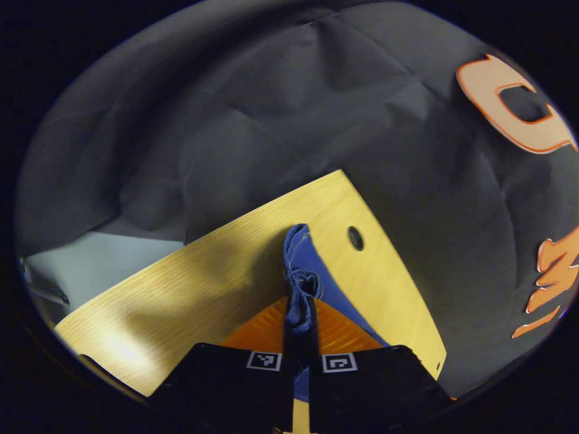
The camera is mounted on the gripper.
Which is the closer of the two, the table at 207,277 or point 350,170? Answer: the table at 207,277
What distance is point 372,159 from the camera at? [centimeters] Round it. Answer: about 42 cm
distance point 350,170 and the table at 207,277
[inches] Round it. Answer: about 17 in
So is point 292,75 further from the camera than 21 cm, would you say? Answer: yes
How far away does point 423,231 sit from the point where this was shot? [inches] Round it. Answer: about 16 in
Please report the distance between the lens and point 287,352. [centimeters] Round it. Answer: about 7 cm
